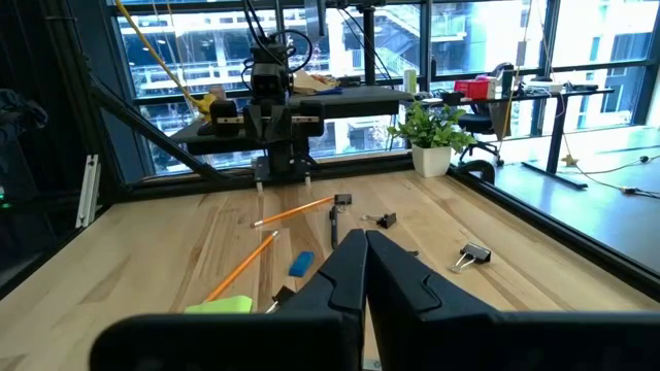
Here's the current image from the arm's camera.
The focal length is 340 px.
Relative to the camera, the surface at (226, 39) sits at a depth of 353.1 centimeters.
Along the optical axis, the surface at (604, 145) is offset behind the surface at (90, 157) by 320.8 centimeters.
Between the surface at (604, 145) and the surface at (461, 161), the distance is 424.1 centimeters.
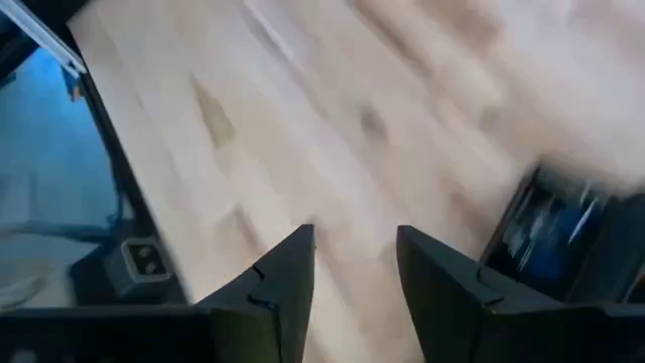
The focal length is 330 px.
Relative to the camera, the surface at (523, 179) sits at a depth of 26.6 centimeters.
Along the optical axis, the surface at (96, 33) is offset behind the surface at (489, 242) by 21.0 centimeters.
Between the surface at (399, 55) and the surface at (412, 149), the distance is 9.9 centimeters.
